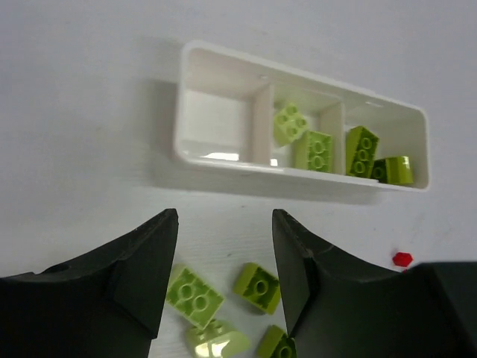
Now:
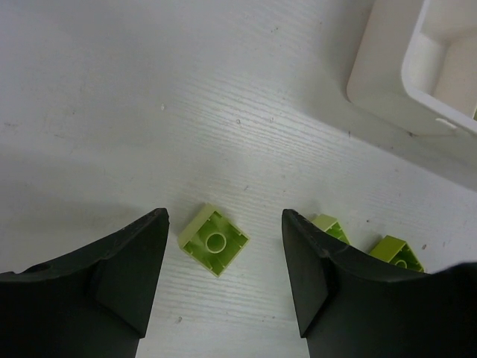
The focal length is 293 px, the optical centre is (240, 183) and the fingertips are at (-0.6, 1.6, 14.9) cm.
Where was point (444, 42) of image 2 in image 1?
[251, 99]
